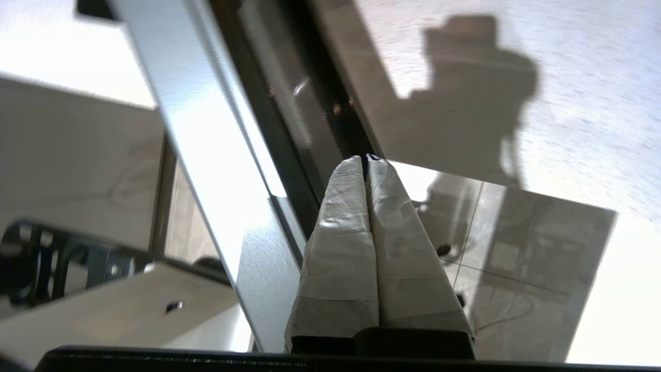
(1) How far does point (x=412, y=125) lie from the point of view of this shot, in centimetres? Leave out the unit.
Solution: 34.9
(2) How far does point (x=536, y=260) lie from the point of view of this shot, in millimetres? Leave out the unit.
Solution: 338
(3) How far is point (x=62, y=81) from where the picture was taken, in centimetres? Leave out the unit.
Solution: 47.7
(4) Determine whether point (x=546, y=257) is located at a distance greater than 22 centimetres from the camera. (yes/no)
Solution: yes
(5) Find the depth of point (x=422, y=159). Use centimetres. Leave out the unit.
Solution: 35.1
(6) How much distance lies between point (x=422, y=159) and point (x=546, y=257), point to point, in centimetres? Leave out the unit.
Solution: 15.9
